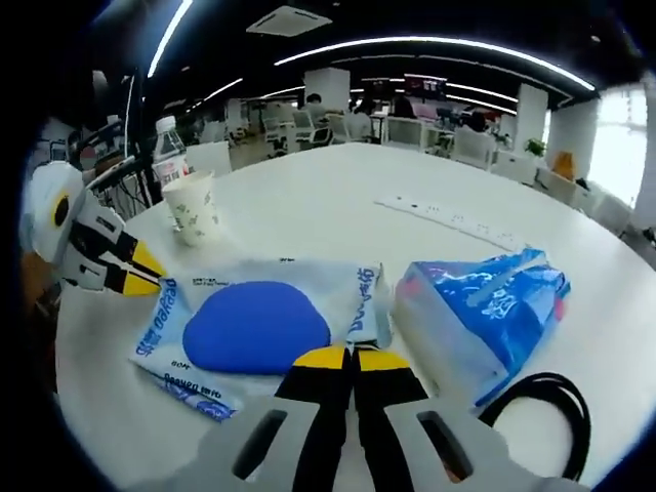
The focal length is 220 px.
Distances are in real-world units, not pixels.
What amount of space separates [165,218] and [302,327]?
1.260 feet

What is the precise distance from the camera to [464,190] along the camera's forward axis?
0.43 m

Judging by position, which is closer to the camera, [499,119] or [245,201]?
[245,201]

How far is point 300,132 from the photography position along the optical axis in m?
3.22

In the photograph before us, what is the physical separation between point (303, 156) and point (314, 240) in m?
0.52

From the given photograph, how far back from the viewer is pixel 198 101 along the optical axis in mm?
3277

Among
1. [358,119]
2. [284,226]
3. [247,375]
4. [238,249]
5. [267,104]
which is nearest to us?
[247,375]

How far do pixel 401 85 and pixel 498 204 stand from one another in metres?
3.55

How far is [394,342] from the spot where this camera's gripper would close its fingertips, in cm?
3.0

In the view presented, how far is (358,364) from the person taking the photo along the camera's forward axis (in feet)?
0.29

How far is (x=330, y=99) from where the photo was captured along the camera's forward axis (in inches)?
171.78

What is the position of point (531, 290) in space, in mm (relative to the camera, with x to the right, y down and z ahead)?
(110, 24, 92)

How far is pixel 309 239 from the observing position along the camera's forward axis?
25.1 centimetres

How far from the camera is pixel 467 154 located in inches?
84.62

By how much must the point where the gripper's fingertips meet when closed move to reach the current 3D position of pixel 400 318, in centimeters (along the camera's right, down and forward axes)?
(2.9, -0.4, 2.5)

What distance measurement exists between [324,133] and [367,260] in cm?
353.6

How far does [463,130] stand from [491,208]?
7.900ft

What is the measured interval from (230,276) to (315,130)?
3.48m

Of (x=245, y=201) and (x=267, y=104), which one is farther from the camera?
(x=267, y=104)

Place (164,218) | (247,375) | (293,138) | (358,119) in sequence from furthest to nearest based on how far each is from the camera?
(293,138), (358,119), (164,218), (247,375)

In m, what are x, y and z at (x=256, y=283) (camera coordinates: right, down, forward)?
(-0.071, 0.027, 0.161)

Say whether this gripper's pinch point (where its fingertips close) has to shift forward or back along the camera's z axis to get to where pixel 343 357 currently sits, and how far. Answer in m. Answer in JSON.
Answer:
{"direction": "back", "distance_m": 0.038}

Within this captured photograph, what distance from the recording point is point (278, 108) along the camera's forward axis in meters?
4.40

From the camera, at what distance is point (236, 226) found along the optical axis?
0.912 ft

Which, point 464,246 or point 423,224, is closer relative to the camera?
point 464,246

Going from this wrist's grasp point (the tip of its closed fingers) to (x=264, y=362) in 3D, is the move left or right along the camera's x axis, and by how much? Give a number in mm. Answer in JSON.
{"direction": "left", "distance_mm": 61}

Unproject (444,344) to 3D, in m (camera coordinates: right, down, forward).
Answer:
(0.059, 0.057, 0.113)
